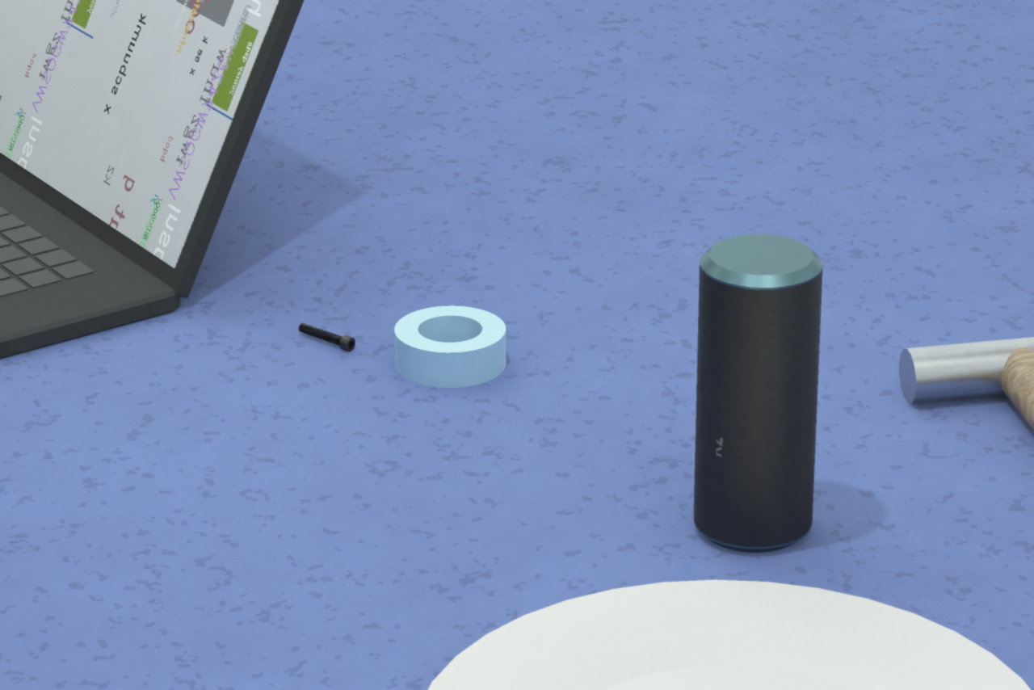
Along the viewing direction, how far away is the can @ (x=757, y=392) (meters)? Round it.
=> 1.5
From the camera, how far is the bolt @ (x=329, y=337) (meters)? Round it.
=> 1.7
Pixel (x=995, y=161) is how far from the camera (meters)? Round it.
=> 1.9
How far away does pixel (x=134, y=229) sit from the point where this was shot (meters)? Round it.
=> 1.8
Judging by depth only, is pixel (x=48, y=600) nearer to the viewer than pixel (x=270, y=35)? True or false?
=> True
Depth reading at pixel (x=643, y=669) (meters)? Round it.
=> 1.4
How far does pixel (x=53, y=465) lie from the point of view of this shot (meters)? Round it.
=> 1.6
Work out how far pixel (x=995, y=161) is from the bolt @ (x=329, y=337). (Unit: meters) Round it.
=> 0.4
